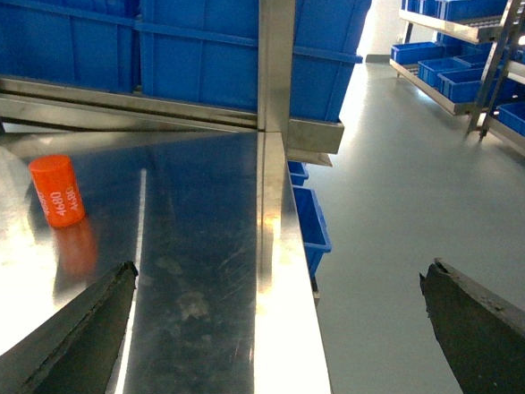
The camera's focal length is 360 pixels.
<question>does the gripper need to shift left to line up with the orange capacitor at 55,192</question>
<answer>yes</answer>
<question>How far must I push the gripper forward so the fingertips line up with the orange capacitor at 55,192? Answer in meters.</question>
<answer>0.302 m in the pointing direction.</answer>
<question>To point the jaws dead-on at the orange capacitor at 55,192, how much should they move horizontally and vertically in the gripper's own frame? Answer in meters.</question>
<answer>The gripper should go 0.245 m to the left and 0.152 m down.</answer>
